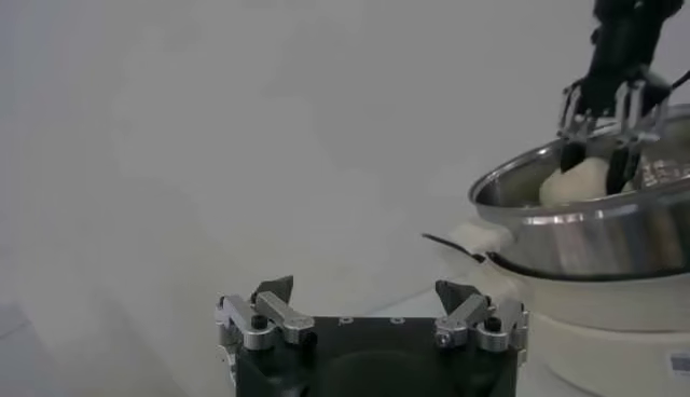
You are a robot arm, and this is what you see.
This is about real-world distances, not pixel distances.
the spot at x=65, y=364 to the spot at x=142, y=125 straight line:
43.2 centimetres
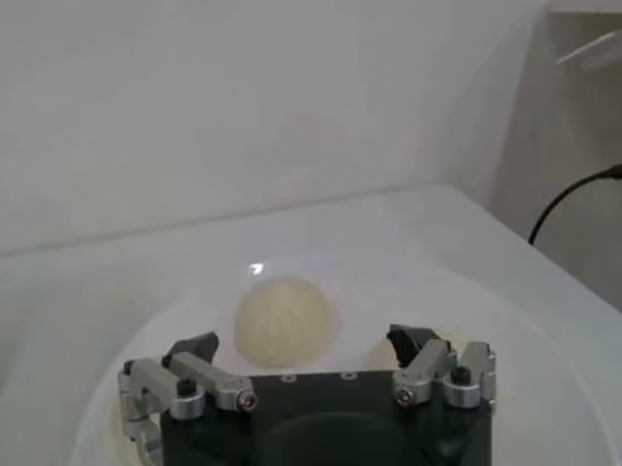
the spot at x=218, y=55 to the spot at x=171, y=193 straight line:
18.7 centimetres
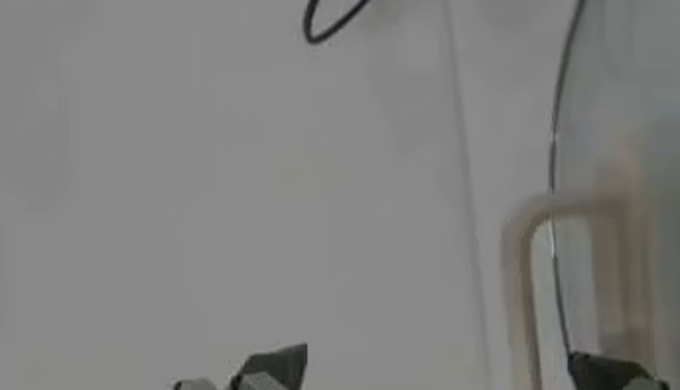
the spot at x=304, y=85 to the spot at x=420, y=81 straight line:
10.7 centimetres
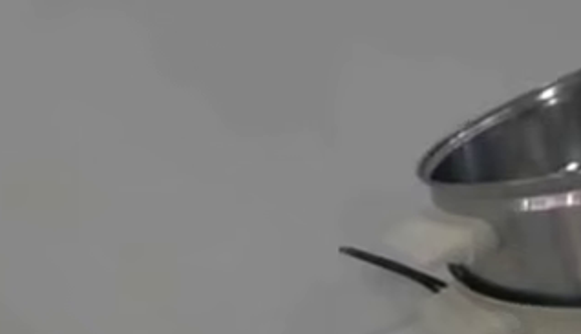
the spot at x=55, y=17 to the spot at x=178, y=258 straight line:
26.8 centimetres
